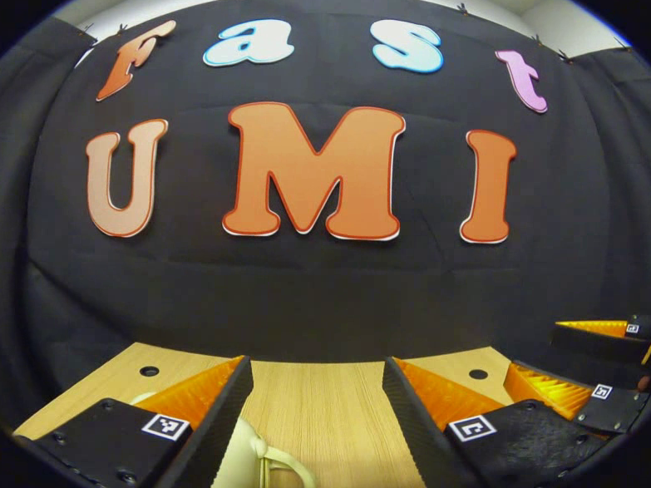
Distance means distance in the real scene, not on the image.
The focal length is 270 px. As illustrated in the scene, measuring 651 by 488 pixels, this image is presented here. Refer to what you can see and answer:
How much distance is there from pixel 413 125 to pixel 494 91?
0.309 m

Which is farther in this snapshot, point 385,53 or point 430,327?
point 430,327

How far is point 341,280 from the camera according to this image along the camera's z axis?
55.3cm

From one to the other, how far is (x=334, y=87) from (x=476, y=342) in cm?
80.3

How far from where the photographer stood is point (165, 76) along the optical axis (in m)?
0.435

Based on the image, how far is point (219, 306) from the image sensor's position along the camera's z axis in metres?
0.551

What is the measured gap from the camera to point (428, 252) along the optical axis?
546 mm

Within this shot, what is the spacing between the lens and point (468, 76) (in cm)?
47.1

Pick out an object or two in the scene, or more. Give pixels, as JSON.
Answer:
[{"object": "cream suitcase", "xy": [242, 475]}]

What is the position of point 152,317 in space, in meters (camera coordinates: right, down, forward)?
(-0.436, 0.212, 0.546)

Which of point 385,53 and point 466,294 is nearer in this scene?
point 385,53

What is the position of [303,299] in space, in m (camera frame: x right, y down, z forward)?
(-0.048, 0.136, 0.557)

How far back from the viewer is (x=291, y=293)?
55.4 centimetres

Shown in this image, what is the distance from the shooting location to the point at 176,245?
52.3 centimetres

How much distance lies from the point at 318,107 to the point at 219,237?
36.7cm

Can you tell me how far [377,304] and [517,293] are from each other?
399 mm

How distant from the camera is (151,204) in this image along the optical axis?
493mm
